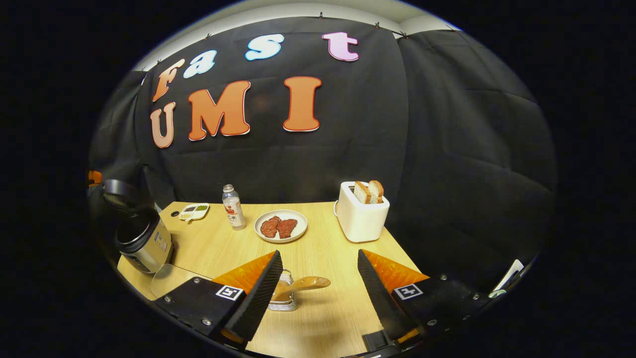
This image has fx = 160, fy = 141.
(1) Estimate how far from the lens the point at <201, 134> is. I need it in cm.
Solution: approx. 61.7 centimeters
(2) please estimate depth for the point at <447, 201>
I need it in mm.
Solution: approx. 536 millimeters
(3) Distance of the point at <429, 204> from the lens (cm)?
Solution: approx. 64.6 centimeters
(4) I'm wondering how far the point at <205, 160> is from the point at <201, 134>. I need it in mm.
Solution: approx. 161 millimeters
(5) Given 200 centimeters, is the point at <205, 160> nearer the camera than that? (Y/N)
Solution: Y
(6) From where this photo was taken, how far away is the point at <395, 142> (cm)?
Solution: approx. 78.4 centimeters
